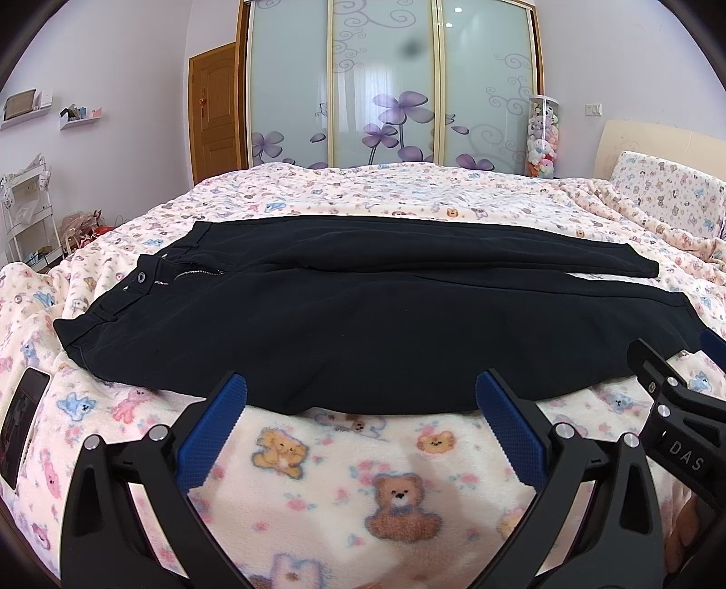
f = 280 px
1. How far into the scene is pixel 315,238, counting from the camera?
approximately 337 mm
2. Is pixel 365,461 set back farther from the camera than pixel 449,152?
no
3. Depth reading at pixel 537,211?
approximately 643 mm
4. So how far away from us is pixel 263,508 in this picture?
approximately 99 mm
5. What's the as-the-crow-flies distance from pixel 365,461 to pixel 537,211?
approximately 782 mm
6. Give me the range from the camera to pixel 331,324.
approximately 224 mm
